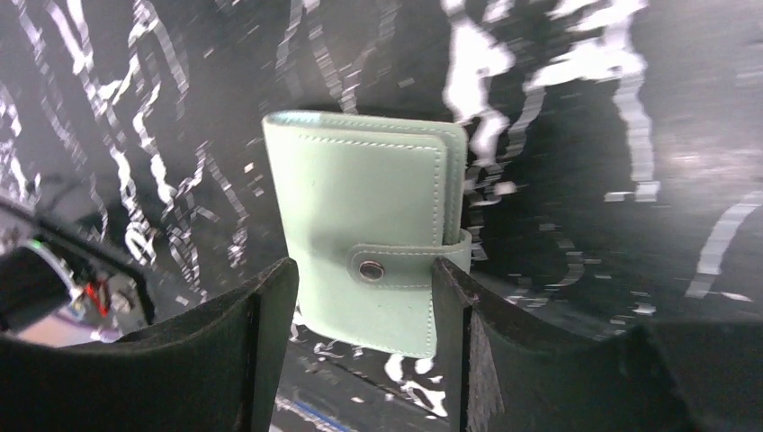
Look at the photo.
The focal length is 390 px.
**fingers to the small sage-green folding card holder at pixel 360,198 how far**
~2.6 cm

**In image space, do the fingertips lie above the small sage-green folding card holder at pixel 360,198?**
no

